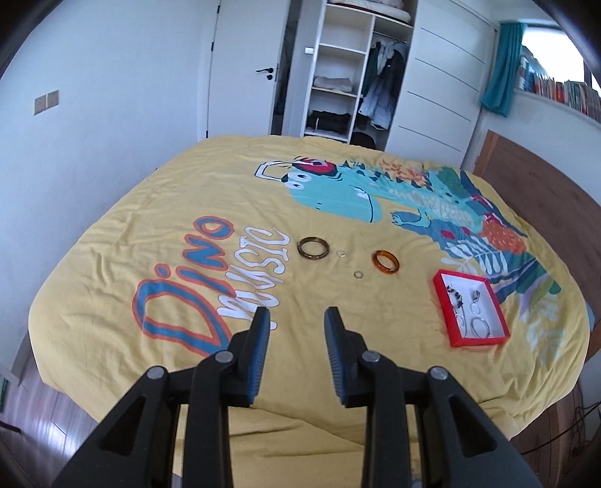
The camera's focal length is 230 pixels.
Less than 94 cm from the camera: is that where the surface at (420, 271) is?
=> yes
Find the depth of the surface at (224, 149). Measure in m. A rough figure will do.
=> 1.03 m
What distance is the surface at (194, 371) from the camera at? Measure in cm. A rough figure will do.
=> 7 cm
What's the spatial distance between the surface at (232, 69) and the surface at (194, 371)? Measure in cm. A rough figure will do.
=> 235 cm
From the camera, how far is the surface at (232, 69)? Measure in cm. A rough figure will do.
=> 155 cm
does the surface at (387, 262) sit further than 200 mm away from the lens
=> yes
